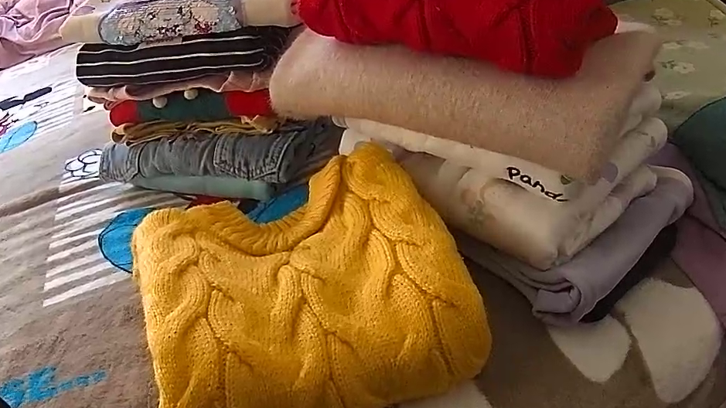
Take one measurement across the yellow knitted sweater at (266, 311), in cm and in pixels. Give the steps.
Physical size: about 17.5 cm
Opposite edges: (150, 349), (457, 251)
Size in the image = sqrt((457 - 150)^2 + (349 - 251)^2) = 322 px
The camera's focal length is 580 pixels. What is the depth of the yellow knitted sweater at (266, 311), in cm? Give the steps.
Distance = focal length * physical size / size in the image = 580 * 17.5 / 322 = 31.5 cm
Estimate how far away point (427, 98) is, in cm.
33.1
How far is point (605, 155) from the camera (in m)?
0.294
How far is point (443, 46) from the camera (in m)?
0.311
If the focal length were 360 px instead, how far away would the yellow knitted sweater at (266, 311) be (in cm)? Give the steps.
Distance = focal length * physical size / size in the image = 360 * 17.5 / 322 = 19.6 cm
